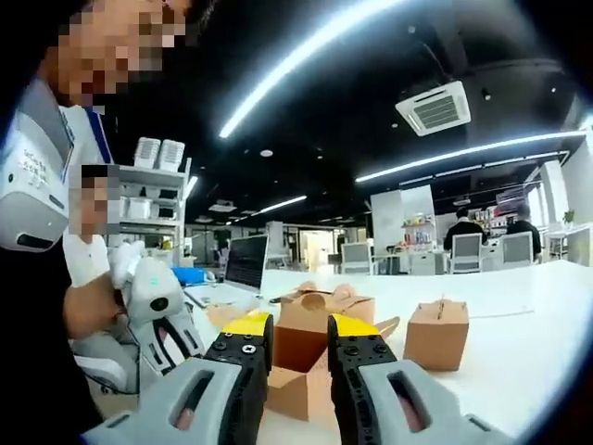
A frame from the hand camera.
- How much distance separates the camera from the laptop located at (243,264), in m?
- 0.860 m
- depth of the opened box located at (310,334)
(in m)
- 0.245 m
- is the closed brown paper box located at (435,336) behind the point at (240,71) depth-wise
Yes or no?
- no
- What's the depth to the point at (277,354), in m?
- 0.258 m
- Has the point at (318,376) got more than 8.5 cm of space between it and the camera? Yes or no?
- yes
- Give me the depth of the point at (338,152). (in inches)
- 132.5 in
